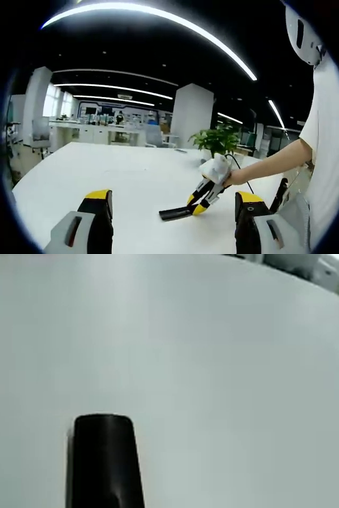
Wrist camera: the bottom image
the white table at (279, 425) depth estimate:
224 mm
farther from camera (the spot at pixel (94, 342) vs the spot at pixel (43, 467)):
the spot at pixel (94, 342)
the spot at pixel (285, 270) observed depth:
1981 mm
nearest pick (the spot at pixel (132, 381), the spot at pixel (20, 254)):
the spot at pixel (132, 381)
